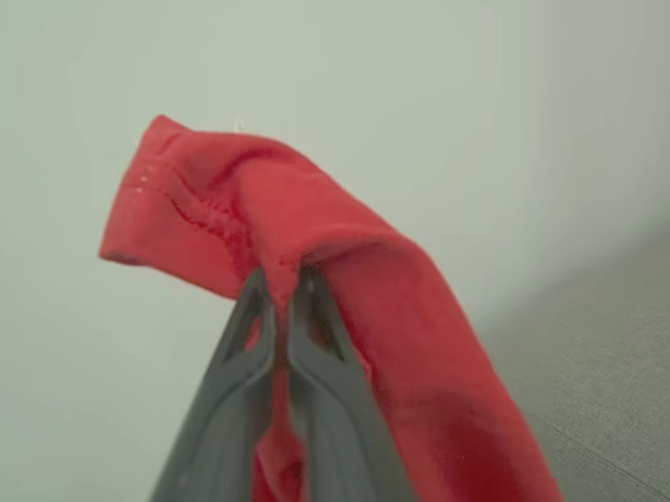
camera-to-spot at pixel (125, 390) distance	20.6 inches.
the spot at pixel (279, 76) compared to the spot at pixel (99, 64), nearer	The spot at pixel (99, 64).
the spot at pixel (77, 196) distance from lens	17.7 inches.
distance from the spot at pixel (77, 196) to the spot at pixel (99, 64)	4.5 inches.
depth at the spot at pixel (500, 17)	26.3 inches.
